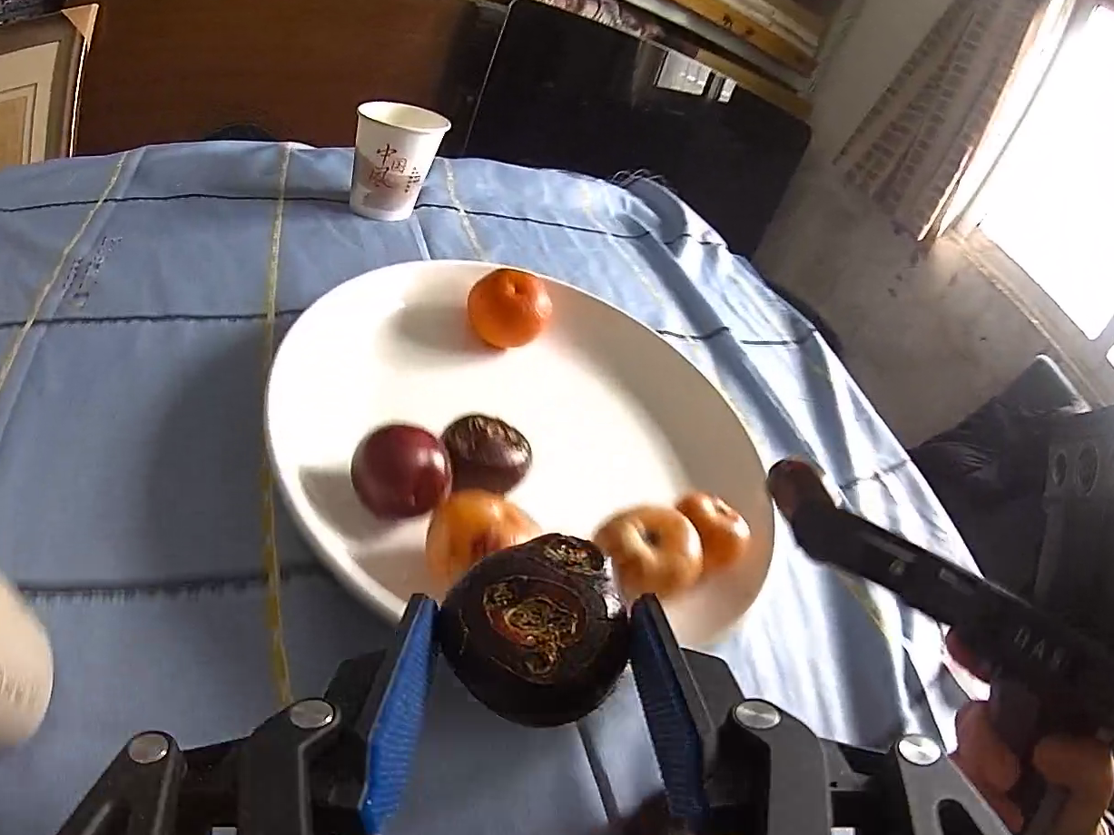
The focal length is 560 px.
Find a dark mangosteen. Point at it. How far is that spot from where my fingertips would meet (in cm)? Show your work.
Where the fingertips would meet: at (531, 617), depth ≈ 13.1 cm
Dark mangosteen: at (537, 646), depth ≈ 11.1 cm
Ahead = object depth - fingertip depth = 11.1 - 13.1 = -2.0 cm
Right of the fingertips ≈ 0.1 cm
Down from the fingertips ≈ 0.1 cm
Straight-line distance = √(ahead² + right² + down²) = √((-2.0)² + 0.1² + 0.1²) = 2.0 cm
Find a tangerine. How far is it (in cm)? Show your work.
Pixel: (509, 309)
Opposite edges: (468, 317), (550, 299)
Apparent size = √((550 - 468)² + (317 - 299)²) = 84 px
Physical size ≈ 4.8 cm
Distance = focal length · physical size / apparent size = 560 · 4.8 / 84 = 32.0 cm
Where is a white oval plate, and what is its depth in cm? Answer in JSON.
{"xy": [614, 419], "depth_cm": 32.2}
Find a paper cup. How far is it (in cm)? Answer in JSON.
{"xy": [396, 161], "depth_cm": 35.7}
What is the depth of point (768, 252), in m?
1.572
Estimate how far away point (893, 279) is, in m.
1.256
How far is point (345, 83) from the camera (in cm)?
90.3
